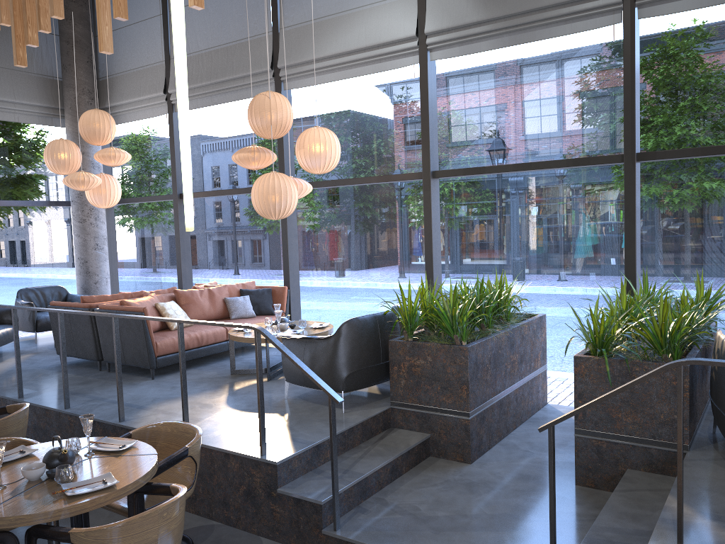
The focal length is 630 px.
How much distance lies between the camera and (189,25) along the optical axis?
8.71m

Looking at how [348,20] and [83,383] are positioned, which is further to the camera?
[348,20]

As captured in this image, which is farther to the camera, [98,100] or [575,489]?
[98,100]

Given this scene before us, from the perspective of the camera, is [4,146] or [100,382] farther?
[4,146]

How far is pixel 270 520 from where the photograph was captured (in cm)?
406

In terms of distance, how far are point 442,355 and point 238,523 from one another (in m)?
1.89

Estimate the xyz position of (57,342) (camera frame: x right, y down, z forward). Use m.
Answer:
(-3.48, 0.80, 7.16)

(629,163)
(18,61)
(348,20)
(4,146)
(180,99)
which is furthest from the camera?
(4,146)

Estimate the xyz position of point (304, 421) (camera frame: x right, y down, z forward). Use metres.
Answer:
(-0.45, 1.14, 4.79)

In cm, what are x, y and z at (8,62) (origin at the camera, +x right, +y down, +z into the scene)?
(-517, -306, 917)

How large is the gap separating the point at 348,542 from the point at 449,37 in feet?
16.4

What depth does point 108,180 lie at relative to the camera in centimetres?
852

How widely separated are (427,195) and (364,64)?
68.0 inches

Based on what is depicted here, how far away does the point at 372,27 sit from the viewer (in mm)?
7024

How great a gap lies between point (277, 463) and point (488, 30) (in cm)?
464

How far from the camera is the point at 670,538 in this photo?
285 cm

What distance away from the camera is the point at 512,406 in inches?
215

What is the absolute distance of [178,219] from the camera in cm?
913

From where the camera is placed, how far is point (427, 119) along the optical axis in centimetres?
675

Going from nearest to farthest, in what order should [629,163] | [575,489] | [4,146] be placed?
1. [575,489]
2. [629,163]
3. [4,146]

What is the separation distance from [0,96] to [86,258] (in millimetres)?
2591

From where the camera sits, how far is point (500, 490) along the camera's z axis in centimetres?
427

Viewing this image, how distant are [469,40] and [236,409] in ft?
14.1
